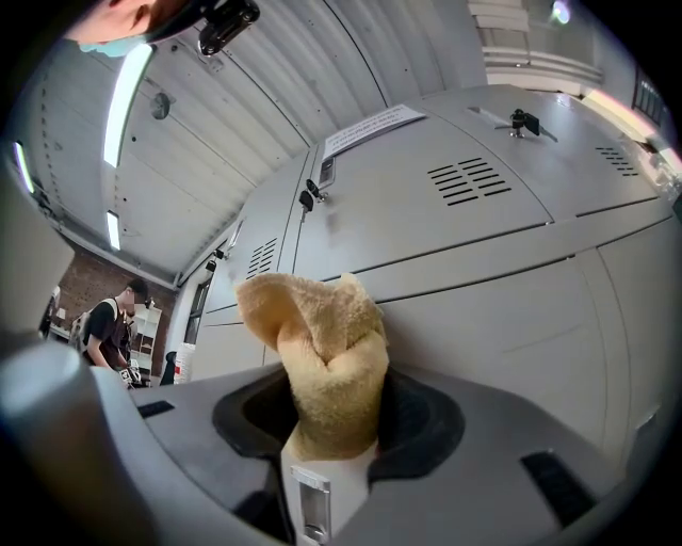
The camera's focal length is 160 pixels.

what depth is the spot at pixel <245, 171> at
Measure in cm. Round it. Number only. 130
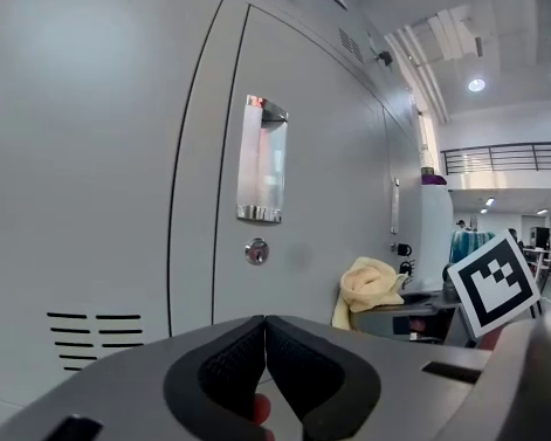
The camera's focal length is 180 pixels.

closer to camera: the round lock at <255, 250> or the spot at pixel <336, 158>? round lock at <255, 250>
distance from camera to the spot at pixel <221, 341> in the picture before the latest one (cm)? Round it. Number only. 22
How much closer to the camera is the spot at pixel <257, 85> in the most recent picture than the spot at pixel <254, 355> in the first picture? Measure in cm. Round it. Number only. 3
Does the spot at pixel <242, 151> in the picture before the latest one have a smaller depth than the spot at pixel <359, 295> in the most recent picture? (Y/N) N
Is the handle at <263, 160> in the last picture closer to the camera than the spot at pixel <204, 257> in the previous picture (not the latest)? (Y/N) Y
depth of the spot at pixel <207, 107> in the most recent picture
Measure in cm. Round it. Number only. 11
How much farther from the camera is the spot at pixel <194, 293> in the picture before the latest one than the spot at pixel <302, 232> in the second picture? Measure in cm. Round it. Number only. 252
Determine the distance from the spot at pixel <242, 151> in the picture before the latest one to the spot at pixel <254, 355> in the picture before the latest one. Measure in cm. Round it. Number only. 176
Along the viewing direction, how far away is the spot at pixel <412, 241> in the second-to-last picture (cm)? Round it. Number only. 12
